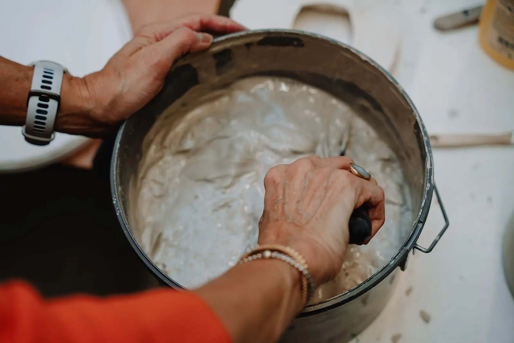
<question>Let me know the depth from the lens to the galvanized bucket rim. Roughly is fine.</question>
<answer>It's about 474 millimeters away.</answer>
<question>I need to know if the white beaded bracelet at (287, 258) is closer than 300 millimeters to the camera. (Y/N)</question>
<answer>N</answer>
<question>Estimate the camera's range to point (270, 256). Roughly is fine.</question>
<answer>423 millimeters from the camera.</answer>
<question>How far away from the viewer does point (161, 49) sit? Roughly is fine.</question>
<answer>I'd say 573 millimeters.</answer>
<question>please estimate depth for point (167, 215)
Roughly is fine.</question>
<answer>Estimated at 630 millimeters.</answer>
